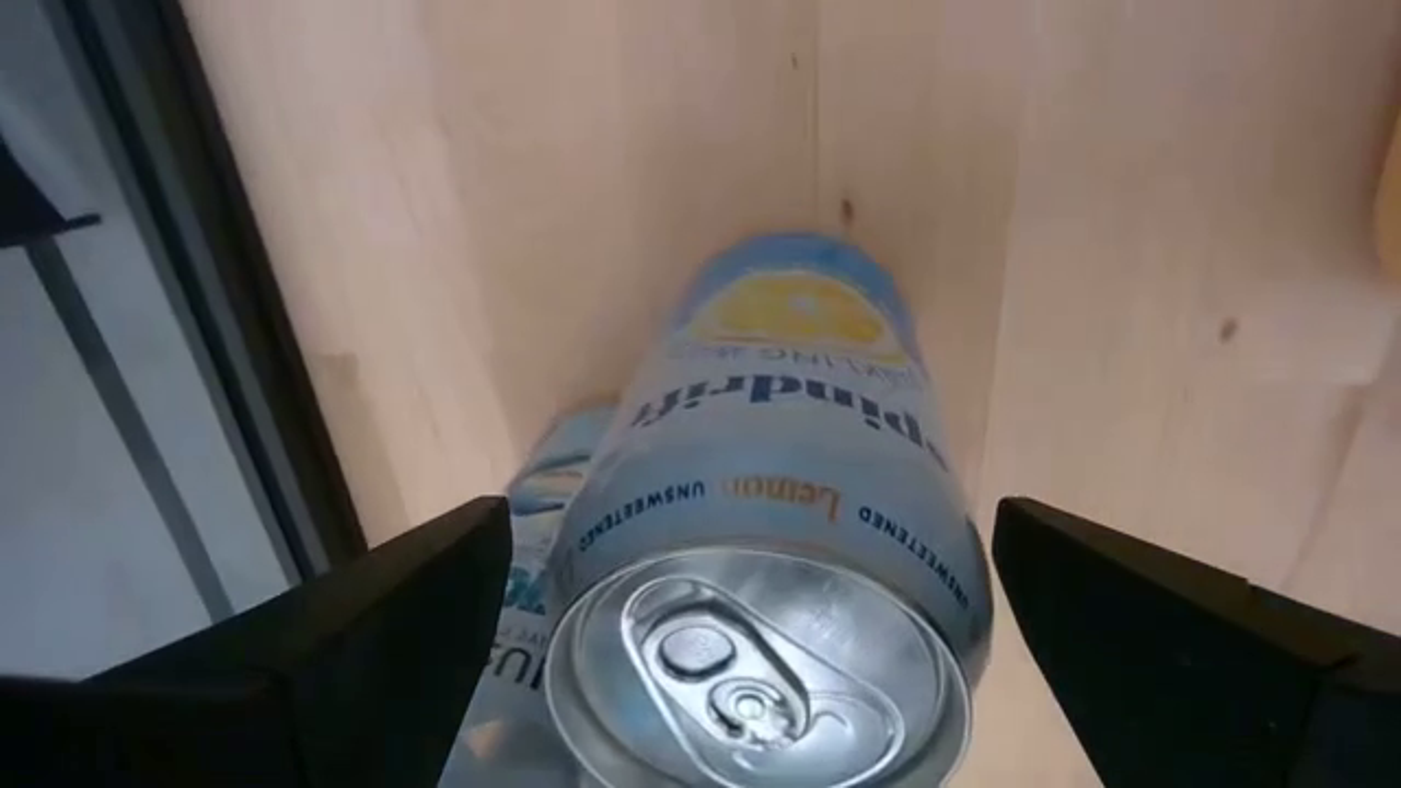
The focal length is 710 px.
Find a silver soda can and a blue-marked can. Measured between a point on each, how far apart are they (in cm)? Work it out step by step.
Silver soda can: at (508, 754), depth ≈ 10.9 cm
Blue-marked can: at (771, 600), depth ≈ 8.1 cm
Difference in the image plane ≈ 4.9 cm
Depth difference = 10.9 - 8.1 = 2.8 cm
Total distance = sqrt(difference in the image plane^2 + depth difference^2) = sqrt(4.9^2 + 2.8^2) = 5.6 cm
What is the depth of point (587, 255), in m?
0.193
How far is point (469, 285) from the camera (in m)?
0.202
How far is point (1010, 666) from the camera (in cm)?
23.7
